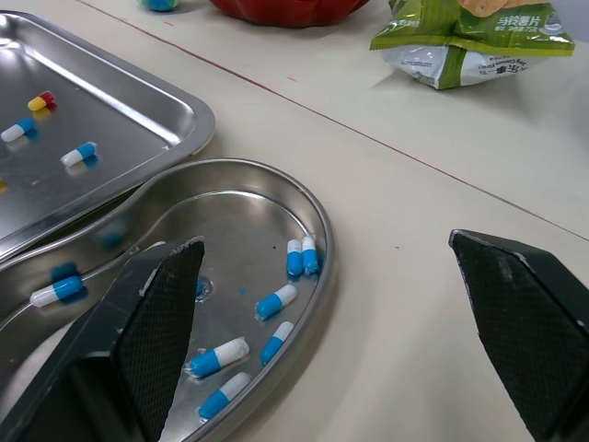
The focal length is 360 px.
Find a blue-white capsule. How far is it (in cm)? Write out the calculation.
Position in the image: (219, 400)
Edges: (201, 416), (246, 374)
Size in pixels = sqrt((246 - 201)^2 + (416 - 374)^2) = 62 px
Real size ≈ 2.2 cm
Distance = focal length * real size / size in pixels = 360 * 2.2 / 62 = 12.8 cm
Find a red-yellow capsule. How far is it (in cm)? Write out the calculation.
Position in the image: (46, 98)
Edges: (29, 108), (53, 94)
Size in pixels = sqrt((53 - 29)^2 + (108 - 94)^2) = 28 px
Real size ≈ 2.0 cm
Distance = focal length * real size / size in pixels = 360 * 2.0 / 28 = 25.7 cm
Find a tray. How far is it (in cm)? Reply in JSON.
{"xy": [145, 124], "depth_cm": 26.4}
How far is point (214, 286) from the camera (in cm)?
17.3
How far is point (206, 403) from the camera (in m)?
0.131
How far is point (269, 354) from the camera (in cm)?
14.4
